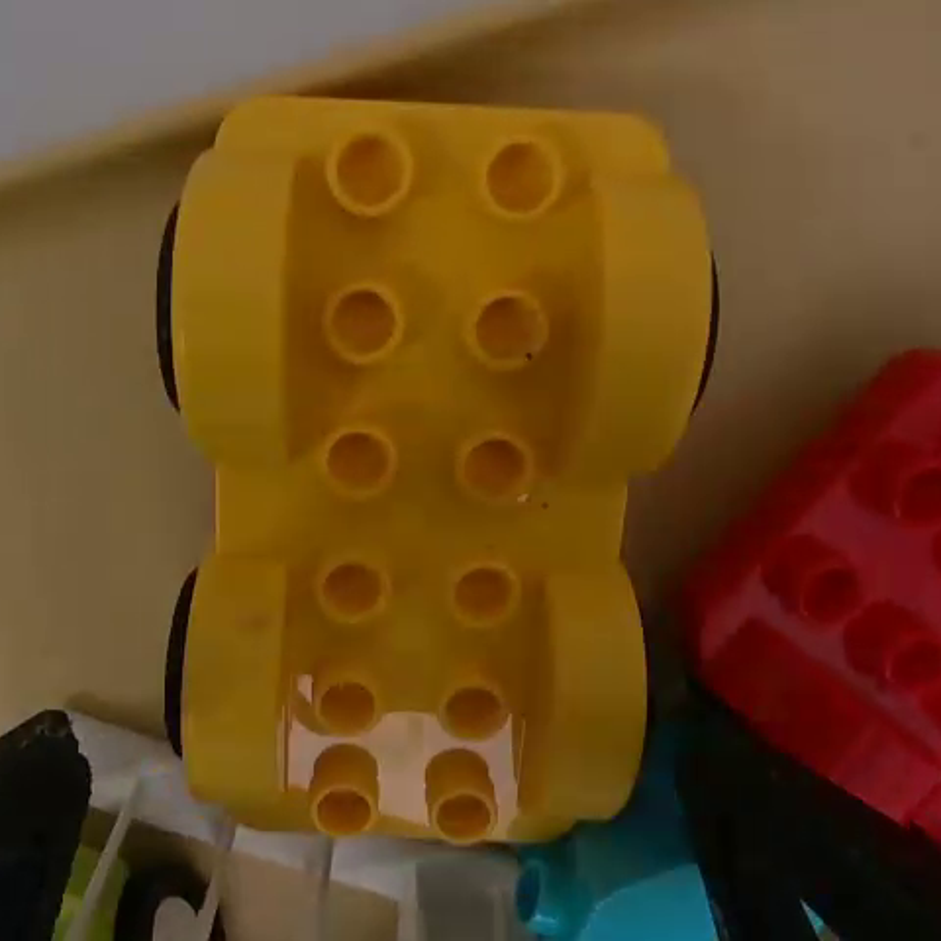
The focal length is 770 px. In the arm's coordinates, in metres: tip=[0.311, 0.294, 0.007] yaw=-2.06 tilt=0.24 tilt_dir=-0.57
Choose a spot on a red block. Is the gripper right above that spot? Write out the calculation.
Red block: at (891, 589)
Spot straight below the gripper: (380, 727)
Error right in the picture ≈ 0.067 m
Error up in the picture ≈ 0.017 m
Picture right, in the arm's axes = (cos(yaw), sin(yaw)) = (cos(-2.06), sin(-2.06)) = (-0.470, -0.883)
Picture up, in the arm's axes = (-sin(yaw), cos(yaw)) = (0.883, -0.470)
Move = error right * picture right + error up * picture up = 0.067 * (-0.470, -0.883) + 0.017 * (0.883, -0.470) = (-0.016, -0.067) m
Goal = tip + move = (0.311, 0.294) + (-0.016, -0.067) = (0.295, 0.227) m
Length of the move = sqrt((-0.016)^2 + (-0.067)^2) = 0.069 m
Lined up (within 0.02 m)? 0.069 >= 0.02, so no
